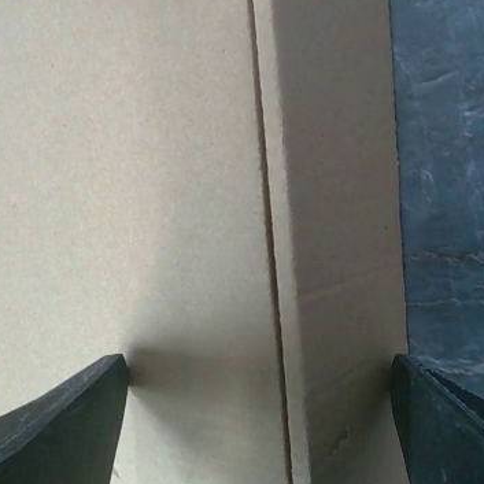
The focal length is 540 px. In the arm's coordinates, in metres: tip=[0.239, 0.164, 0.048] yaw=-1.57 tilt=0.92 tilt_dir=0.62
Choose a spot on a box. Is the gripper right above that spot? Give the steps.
Box: at (78, 195)
Going straight down, the gripper lands at: (259, 366)
Error right in the picture ≈ -0.046 m
Error up in the picture ≈ 0.048 m
Picture right, in the arm's axes = (cos(yaw), sin(yaw)) = (cos(-1.57), sin(-1.57)) = (0.001, -1.000)
Picture up, in the arm's axes = (-sin(yaw), cos(yaw)) = (1.000, 0.001)
Move = error right · picture right + error up · picture up = -0.046 · (0.001, -1.000) + 0.048 · (1.000, 0.001) = (0.048, 0.046) m
Goal = tip + move = (0.239, 0.164) + (0.048, 0.046) = (0.287, 0.210) m
Length of the move = √(0.048² + 0.046²) = 0.066 m
Lined up (within 0.02 m)? 0.066 ≥ 0.02, so no
